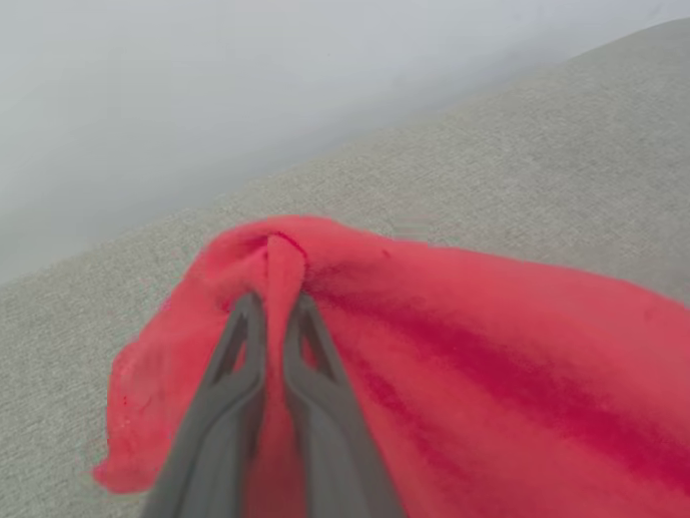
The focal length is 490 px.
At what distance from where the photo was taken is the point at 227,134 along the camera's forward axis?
0.436 m

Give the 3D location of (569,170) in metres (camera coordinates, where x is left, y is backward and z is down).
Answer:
(-0.144, -0.332, -0.057)

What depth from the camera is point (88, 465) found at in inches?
7.54

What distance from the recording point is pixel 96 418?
205 millimetres

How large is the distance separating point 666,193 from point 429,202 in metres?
0.151

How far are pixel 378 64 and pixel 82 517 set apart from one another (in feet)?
1.405

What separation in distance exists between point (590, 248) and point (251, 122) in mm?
295

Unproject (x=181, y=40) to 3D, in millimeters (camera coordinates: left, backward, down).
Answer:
(122, -354, -162)

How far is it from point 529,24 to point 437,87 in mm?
116

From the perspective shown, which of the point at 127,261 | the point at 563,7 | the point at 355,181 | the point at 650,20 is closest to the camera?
the point at 127,261

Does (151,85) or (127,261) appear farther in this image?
(151,85)

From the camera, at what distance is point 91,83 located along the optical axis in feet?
1.118

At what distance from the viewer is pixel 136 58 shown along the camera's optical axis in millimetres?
346

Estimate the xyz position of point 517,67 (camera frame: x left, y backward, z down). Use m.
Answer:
(-0.192, -0.574, -0.216)

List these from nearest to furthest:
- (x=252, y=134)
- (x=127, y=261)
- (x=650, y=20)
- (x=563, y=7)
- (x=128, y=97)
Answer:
(x=127, y=261) → (x=128, y=97) → (x=252, y=134) → (x=563, y=7) → (x=650, y=20)

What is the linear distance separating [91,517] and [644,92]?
1.537ft

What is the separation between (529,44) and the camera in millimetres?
558

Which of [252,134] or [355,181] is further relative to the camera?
[252,134]

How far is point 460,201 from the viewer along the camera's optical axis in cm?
30.8

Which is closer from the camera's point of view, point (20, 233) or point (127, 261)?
point (127, 261)

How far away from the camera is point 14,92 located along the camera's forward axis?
316 mm

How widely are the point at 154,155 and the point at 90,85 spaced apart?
8.2cm

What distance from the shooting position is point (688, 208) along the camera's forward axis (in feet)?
1.032
